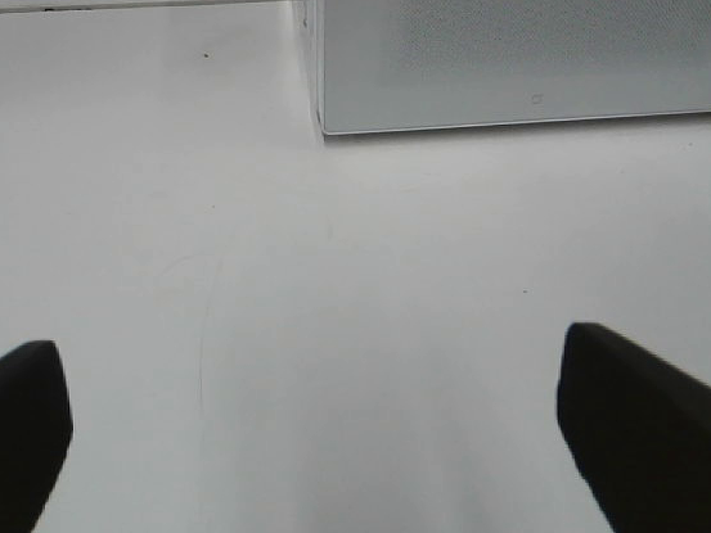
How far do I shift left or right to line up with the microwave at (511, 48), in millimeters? 156 right
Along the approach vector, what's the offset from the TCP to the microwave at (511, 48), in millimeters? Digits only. 405
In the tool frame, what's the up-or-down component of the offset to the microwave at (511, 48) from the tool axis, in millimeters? 35 up
